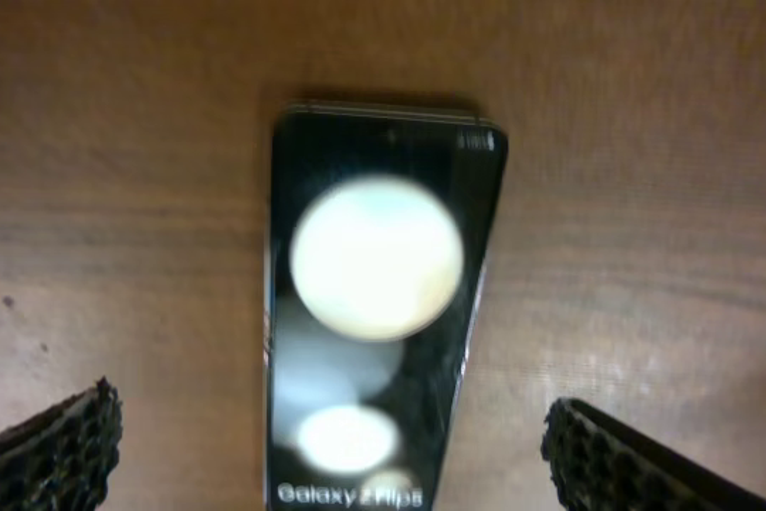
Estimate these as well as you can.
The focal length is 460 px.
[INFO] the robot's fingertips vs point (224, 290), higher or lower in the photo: Lower
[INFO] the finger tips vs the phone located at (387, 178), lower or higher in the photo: Lower
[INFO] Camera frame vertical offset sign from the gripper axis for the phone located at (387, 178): Up
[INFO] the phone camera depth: 14cm
